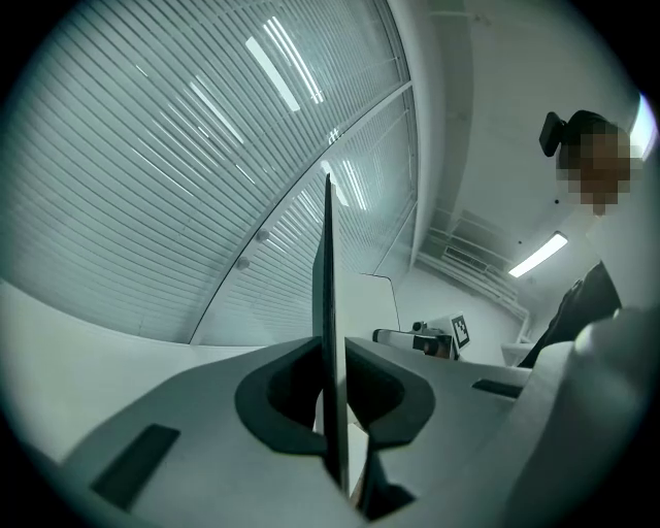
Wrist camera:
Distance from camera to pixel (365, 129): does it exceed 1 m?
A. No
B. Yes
A. No

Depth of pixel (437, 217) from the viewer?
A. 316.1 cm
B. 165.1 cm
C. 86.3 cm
A. 316.1 cm

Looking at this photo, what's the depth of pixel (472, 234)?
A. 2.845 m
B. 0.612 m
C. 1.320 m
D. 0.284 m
A. 2.845 m

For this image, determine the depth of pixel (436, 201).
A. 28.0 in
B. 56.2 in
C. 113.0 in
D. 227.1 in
C. 113.0 in

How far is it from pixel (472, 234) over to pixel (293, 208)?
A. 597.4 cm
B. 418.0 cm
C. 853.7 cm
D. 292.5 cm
B. 418.0 cm

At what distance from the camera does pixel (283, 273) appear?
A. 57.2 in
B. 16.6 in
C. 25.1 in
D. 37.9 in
C. 25.1 in

